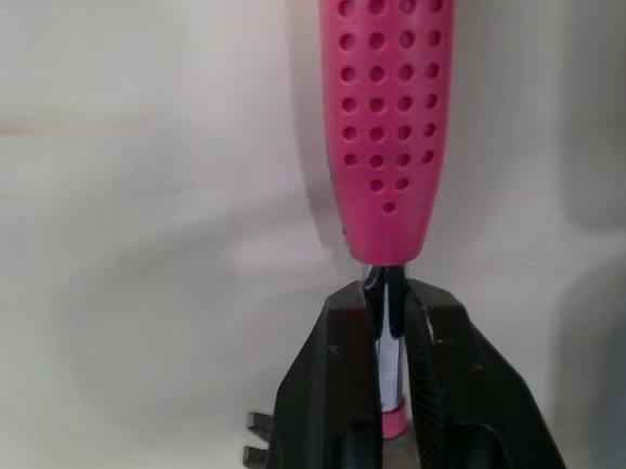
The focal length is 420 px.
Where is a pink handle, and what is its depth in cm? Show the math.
Pixel: (386, 47)
Endpoints: (327, 132), (445, 132)
Size in pixels = 445 - 327 = 118 px
Actual size: about 2.0 cm
Distance from the camera = focal length * actual size / size in pixels = 420 * 2.0 / 118 = 7.1 cm
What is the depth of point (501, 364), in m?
0.067
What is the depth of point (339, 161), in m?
0.076
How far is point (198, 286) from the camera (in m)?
0.103
